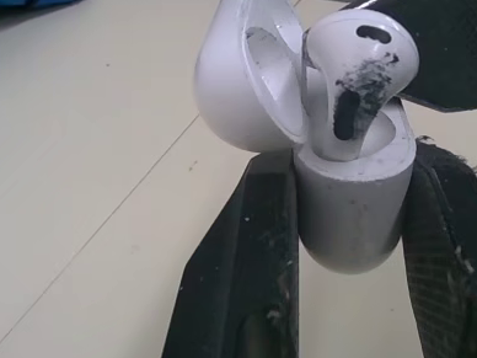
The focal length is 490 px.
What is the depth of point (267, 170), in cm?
7.7
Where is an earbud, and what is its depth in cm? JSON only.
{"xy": [364, 54], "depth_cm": 7.0}
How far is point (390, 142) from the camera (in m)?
0.076
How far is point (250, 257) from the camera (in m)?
0.063
